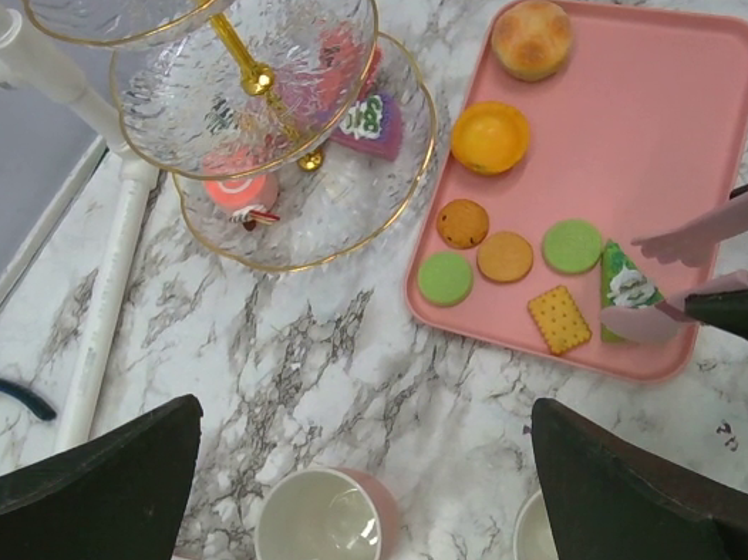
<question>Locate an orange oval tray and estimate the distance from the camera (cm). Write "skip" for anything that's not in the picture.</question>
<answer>skip</answer>
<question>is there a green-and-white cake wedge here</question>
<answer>Yep.</answer>
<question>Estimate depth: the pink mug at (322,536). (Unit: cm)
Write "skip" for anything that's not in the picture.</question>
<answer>41.3</answer>
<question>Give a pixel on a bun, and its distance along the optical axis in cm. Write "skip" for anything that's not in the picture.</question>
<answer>(531,36), 44.6 cm</answer>
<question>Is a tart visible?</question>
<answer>Yep.</answer>
